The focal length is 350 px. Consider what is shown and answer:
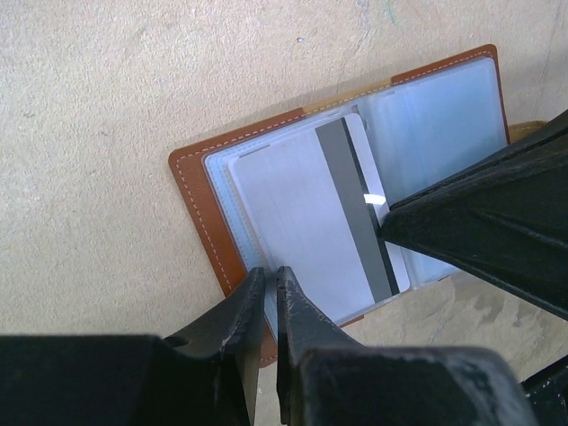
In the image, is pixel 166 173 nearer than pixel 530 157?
No

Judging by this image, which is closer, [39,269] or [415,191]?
[39,269]

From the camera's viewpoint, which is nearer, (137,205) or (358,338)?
(137,205)

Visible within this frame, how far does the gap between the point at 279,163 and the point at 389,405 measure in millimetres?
120

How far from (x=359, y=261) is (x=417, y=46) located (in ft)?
0.356

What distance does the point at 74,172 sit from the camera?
132mm

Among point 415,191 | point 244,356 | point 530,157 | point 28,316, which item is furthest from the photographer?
point 415,191

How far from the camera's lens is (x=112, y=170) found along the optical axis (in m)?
0.135

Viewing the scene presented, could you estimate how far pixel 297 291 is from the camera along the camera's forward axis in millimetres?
111

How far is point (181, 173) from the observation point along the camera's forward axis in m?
0.140

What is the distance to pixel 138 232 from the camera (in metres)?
0.141

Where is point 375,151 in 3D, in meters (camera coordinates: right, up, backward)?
(0.040, 0.027, -0.152)

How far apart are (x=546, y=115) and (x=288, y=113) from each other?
6.22 inches

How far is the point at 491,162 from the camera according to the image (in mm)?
128

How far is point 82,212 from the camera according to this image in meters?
0.134

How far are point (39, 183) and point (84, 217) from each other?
19 millimetres

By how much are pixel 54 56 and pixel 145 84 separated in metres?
0.031

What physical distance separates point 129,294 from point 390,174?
0.399ft

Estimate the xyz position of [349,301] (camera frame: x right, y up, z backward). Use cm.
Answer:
(3.0, -4.0, -15.8)

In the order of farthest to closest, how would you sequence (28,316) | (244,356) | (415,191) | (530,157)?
(415,191) → (28,316) → (530,157) → (244,356)

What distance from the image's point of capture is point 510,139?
18.3 centimetres

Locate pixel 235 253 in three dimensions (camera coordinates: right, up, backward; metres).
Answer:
(-0.020, -0.017, -0.147)

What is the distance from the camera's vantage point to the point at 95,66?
13.0cm
